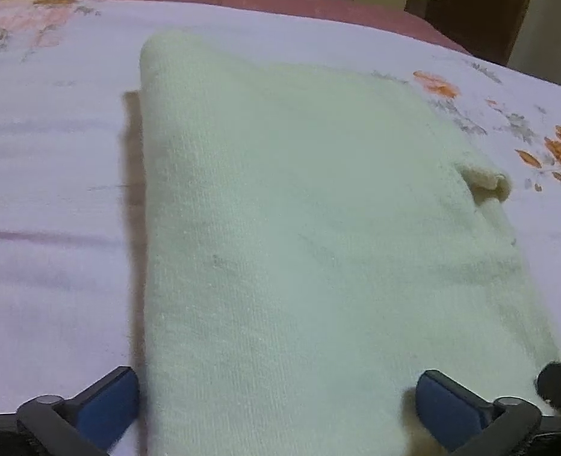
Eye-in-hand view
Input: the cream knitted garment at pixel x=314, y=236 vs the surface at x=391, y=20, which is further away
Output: That would be the surface at x=391, y=20.
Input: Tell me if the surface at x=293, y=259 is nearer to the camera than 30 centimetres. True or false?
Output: True
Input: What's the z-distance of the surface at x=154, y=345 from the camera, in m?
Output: Its depth is about 0.131 metres.
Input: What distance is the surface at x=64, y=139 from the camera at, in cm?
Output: Somewhere near 24.0 centimetres.
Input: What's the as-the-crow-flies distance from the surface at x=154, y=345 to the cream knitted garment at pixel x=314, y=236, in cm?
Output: About 7.1 centimetres.
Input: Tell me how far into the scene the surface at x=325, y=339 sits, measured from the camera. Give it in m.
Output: About 0.137 metres.
